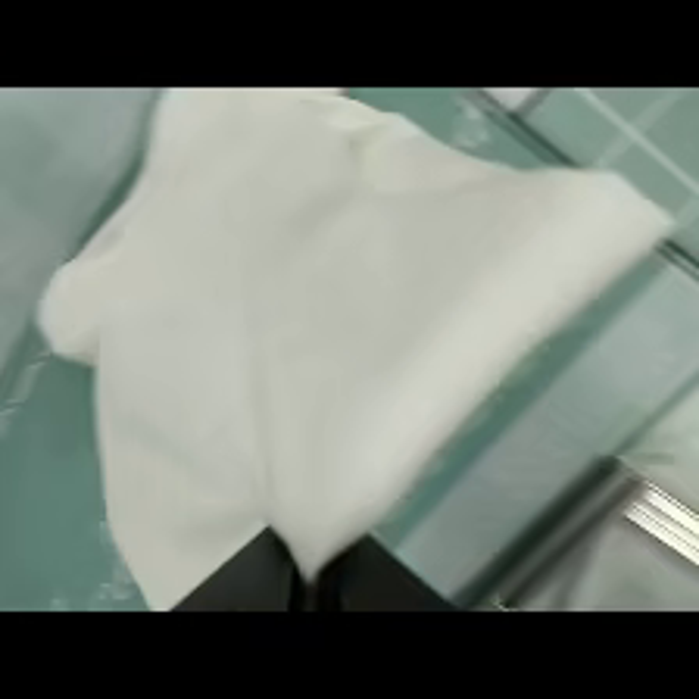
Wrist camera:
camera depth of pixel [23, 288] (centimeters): 46.2
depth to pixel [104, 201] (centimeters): 44.3
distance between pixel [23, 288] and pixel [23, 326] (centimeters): 2.4
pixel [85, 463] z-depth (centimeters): 47.6
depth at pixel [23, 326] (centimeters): 46.6
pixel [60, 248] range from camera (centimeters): 45.3
